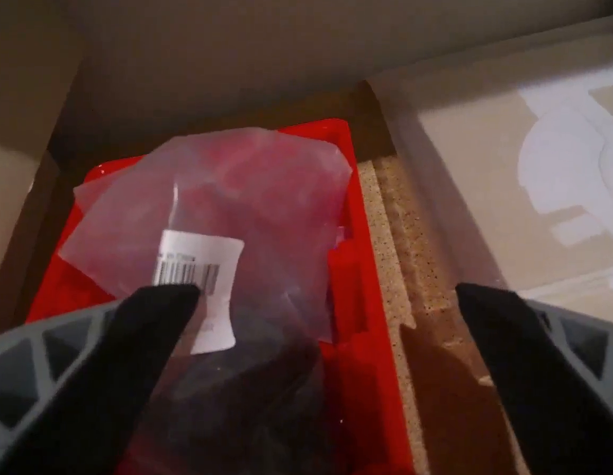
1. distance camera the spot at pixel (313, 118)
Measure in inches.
13.1 inches.
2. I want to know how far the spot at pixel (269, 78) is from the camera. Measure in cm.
35.2 centimetres.
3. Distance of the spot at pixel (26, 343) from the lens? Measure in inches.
3.6 inches.
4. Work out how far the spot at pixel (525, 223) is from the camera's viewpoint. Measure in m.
0.176 metres.
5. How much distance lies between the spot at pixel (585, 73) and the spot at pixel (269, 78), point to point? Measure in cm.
20.6 centimetres.
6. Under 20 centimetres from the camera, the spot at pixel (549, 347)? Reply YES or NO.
YES.
